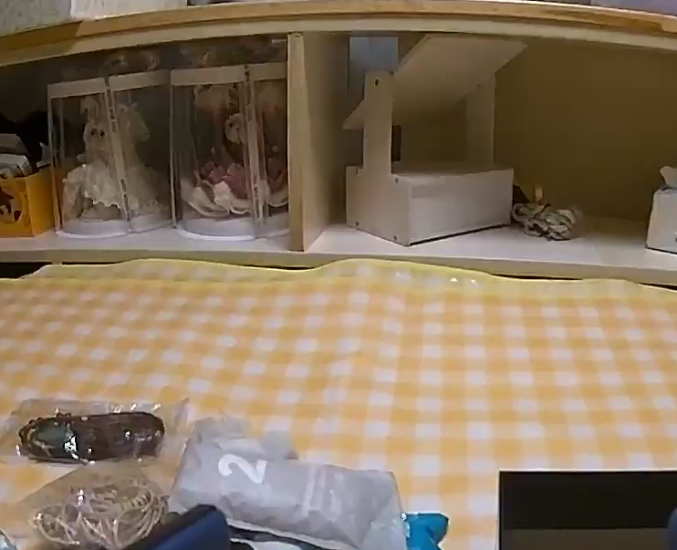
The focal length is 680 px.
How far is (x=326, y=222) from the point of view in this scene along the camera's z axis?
0.857 meters

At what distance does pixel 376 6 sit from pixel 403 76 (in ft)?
0.373

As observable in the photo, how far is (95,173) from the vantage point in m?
0.896

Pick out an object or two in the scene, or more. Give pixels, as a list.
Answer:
- black box [660,503]

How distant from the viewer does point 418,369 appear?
58.9 centimetres

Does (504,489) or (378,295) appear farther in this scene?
(378,295)

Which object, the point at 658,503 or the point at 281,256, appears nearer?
the point at 658,503

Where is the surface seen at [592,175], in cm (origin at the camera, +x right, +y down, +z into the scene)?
(35.8, -14.8, 91.7)

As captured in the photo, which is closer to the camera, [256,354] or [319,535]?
[319,535]

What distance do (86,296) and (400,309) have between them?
1.176 ft

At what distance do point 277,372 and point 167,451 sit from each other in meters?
0.137

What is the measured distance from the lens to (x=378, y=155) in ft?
2.654

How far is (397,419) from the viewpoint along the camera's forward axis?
526mm

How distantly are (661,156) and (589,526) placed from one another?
2.278ft

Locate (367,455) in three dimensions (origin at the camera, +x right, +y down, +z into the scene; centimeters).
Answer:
(1.9, 13.2, 48.6)

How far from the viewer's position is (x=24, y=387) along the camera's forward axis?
0.569 m

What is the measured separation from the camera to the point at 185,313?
698 millimetres

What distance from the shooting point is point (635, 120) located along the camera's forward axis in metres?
0.881
